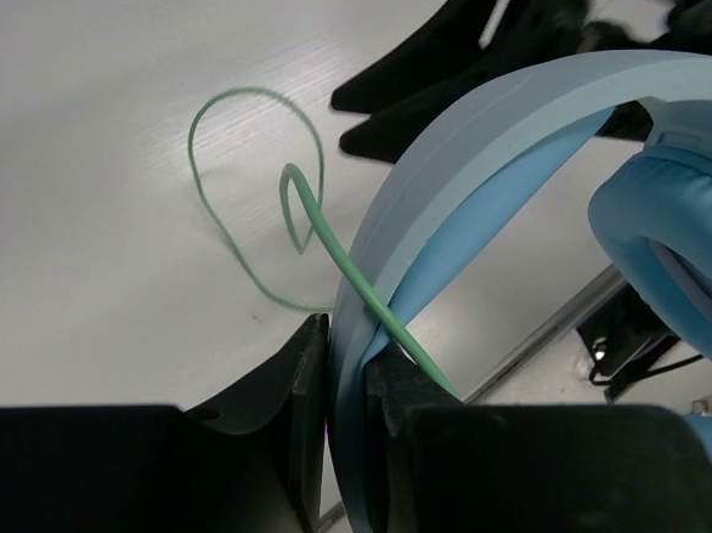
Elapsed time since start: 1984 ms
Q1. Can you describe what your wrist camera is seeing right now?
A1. Light blue headphones fill the right side of the view, with the band passing between my dark gripper fingers. A thin green cable loops over a pale surface behind them. Another black, claw-like shape is visible near the top.

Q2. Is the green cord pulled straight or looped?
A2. Looped

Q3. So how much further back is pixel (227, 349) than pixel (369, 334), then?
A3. Approximately 310 mm.

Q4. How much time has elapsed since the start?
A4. 1984 ms

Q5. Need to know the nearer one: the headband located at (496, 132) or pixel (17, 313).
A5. The headband located at (496, 132).

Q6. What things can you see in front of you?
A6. Blue headphones, a green cable, black gripper fingers, a black claw-like object, a pale surface

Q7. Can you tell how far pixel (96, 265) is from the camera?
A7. Approximately 388 mm.

